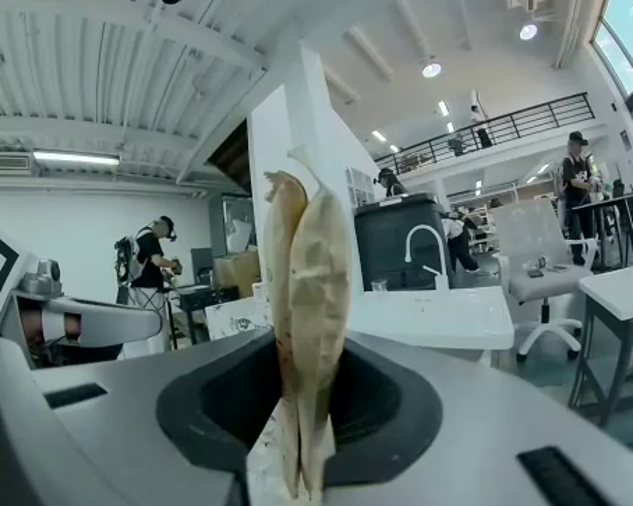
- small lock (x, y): not found
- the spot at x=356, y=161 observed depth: 3.14 metres
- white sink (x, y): x=431, y=315
